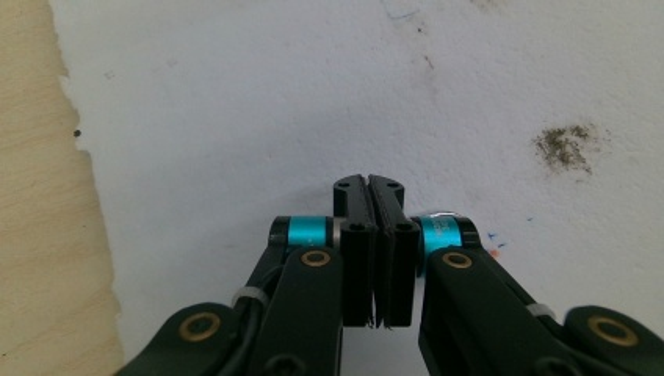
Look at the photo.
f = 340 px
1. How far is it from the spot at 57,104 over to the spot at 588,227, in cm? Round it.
22 centimeters
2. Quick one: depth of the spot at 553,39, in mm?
146 millimeters
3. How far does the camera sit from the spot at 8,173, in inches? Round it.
6 inches
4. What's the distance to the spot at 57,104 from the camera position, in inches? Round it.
6 inches
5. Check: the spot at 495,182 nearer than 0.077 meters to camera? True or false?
false
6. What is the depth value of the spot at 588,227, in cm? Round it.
13 centimeters
